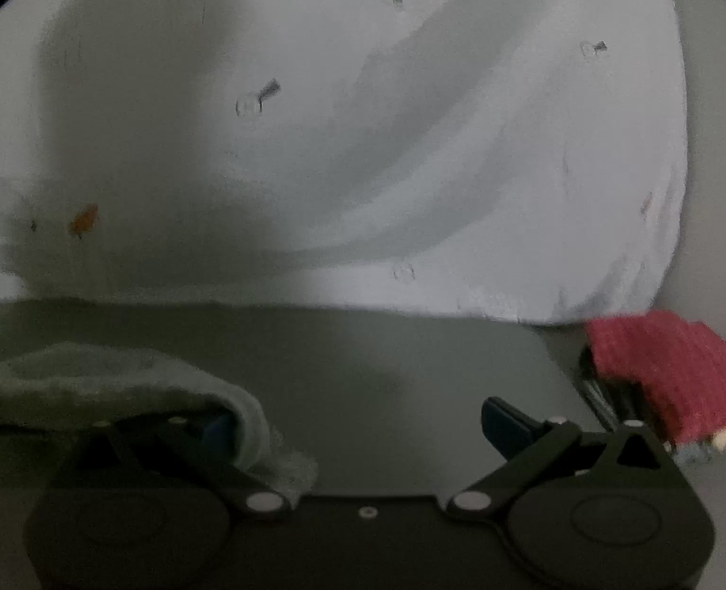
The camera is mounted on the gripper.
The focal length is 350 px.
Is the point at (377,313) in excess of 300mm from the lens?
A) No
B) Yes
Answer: B
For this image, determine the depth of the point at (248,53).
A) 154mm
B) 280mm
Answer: B
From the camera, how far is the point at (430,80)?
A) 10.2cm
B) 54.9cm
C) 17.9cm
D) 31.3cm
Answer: D
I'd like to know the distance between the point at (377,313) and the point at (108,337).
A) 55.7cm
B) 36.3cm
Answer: B
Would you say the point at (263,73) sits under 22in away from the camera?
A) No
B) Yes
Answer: B
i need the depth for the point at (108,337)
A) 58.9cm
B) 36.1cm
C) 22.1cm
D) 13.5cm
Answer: B
